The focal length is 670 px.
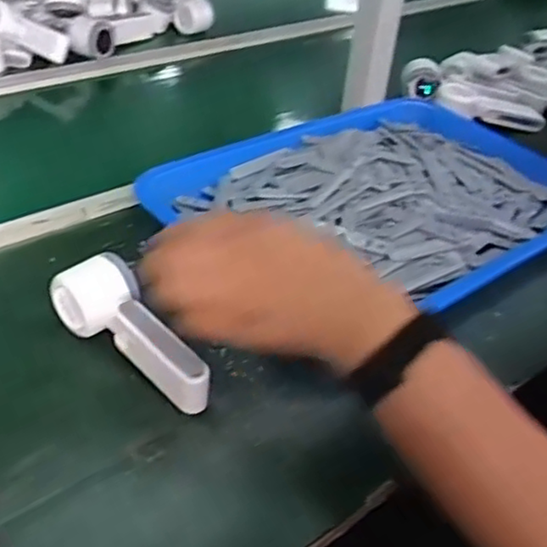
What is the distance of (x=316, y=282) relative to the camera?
0.443 meters

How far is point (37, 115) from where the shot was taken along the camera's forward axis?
3.420ft

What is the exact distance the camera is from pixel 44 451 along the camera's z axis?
481mm

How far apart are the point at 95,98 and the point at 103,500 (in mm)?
815

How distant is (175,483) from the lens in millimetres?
474

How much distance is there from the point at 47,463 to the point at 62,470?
0.013m

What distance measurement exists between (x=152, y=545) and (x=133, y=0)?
981 millimetres

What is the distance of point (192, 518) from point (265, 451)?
0.070 metres

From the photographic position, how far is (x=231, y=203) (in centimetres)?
70.8

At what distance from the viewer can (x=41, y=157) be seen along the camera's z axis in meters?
1.078

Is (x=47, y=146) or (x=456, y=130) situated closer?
(x=456, y=130)

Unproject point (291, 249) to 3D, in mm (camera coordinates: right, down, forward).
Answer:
(12, -16, 448)

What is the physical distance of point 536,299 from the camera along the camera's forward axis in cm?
64.4

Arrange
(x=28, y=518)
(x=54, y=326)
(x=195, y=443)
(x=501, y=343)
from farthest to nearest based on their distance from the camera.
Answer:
(x=501, y=343), (x=54, y=326), (x=195, y=443), (x=28, y=518)

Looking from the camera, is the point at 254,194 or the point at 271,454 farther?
the point at 254,194

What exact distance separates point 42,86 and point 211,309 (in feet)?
2.405

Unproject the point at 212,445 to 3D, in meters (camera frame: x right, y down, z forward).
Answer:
(-0.045, 0.127, 0.494)

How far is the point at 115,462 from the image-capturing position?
1.577 ft

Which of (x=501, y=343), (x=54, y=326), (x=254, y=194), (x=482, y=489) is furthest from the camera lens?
(x=254, y=194)

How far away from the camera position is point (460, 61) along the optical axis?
1.078 meters

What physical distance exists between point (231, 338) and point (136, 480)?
4.76 inches

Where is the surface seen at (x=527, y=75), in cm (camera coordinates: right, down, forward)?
(37.4, -29.4, 100.0)

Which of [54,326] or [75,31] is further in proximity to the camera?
[75,31]
